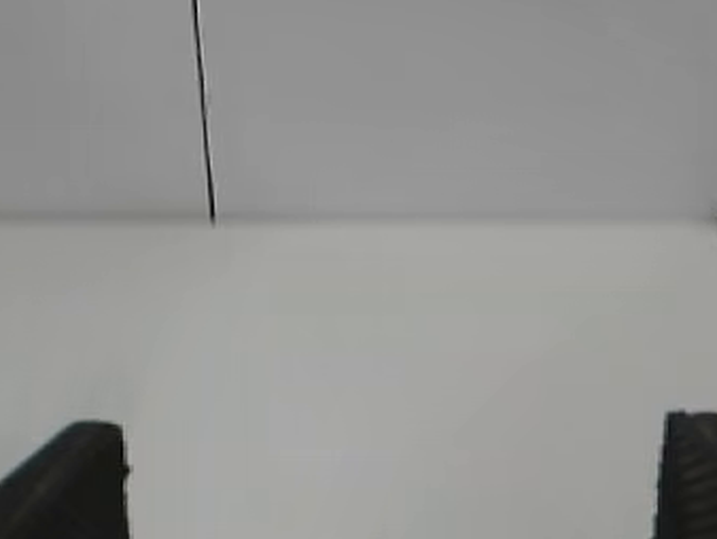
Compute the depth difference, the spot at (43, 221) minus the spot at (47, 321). From the camera, the spot at (43, 221) is more distant than the spot at (47, 321) by 0.102 metres.
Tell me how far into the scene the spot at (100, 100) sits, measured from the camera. The camera is separated from the spot at (100, 100) by 0.700 metres.
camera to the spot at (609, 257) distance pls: In this image, the depth of the spot at (609, 257) is roughly 0.687 metres.
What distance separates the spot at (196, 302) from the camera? The camera depth at the spot at (196, 302) is 0.636 metres.
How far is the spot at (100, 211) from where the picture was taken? The distance between the lens and the spot at (100, 211) is 0.746 metres.
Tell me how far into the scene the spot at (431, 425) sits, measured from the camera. Along the camera's viewing axis, the spot at (431, 425) is 0.555 metres out.
